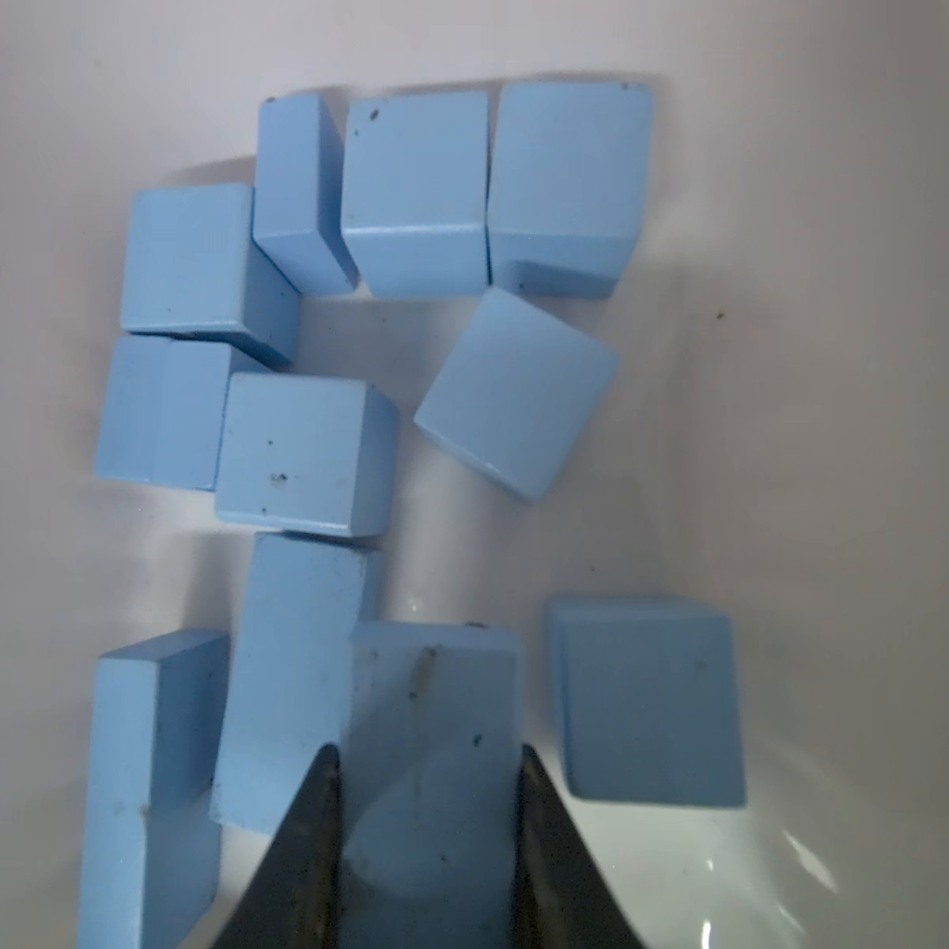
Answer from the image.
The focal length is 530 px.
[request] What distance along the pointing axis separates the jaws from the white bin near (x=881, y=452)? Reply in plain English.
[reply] Only counting the approach direction, the white bin is forward of the fingertip plane by 4.7 centimetres.
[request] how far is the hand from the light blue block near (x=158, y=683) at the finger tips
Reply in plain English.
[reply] Straight-line range from the fingertips to the light blue block near (x=158, y=683): 5.9 centimetres.
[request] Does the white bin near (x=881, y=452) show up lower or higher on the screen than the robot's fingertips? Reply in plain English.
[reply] In the 2D image, the white bin near (x=881, y=452) appears higher than the robot's fingertips.
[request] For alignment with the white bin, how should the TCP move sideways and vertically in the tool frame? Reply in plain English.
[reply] In the plane at right angles to the fingers, the tool must move to align with the white bin by 10.2 centimetres right and 3.7 centimetres up.
